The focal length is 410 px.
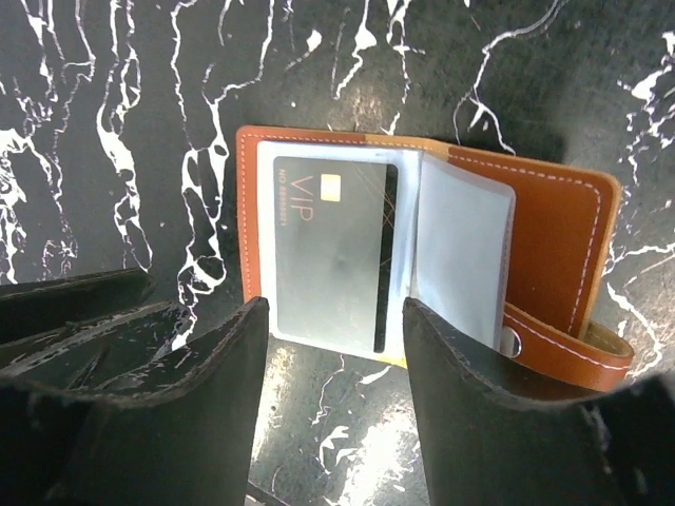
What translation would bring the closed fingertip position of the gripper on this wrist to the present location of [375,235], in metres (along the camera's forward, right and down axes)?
(0.022, 0.016, -0.028)

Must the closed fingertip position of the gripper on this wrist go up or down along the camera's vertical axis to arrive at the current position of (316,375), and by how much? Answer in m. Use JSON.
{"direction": "down", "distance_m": 0.044}

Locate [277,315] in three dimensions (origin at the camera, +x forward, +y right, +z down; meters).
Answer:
(0.201, -0.031, 0.028)

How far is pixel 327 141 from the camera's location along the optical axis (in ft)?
0.560

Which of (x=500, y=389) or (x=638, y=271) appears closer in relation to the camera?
(x=500, y=389)

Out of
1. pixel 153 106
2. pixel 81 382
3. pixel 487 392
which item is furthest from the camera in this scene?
pixel 153 106

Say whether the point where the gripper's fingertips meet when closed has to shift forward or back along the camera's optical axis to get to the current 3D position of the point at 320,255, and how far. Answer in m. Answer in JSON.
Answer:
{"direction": "forward", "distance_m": 0.033}

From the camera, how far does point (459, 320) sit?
0.452 feet

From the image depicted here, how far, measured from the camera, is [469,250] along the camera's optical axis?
12.8cm

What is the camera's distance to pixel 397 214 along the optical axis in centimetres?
16.6

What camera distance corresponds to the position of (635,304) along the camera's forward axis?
156 mm

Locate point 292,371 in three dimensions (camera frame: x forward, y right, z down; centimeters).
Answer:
(22.4, -2.7, 6.2)

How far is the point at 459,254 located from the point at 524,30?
0.081m

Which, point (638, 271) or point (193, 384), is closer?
point (193, 384)

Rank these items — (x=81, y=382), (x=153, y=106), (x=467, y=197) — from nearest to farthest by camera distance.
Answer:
(x=467, y=197) → (x=81, y=382) → (x=153, y=106)

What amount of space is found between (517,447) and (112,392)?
0.065m

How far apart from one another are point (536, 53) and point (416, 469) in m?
0.201

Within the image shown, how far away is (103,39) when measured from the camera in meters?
0.195

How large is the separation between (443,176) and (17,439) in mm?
129

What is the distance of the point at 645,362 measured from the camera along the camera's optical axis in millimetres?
162

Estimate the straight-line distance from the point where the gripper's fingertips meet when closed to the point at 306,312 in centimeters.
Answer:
4.8

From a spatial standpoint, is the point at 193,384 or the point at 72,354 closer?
the point at 193,384

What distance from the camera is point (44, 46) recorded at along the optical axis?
207mm

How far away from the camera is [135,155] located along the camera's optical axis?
211mm

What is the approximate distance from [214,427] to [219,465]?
0.034 feet

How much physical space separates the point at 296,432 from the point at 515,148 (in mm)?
189

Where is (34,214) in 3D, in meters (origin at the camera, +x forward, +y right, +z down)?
(0.251, -0.189, -0.026)
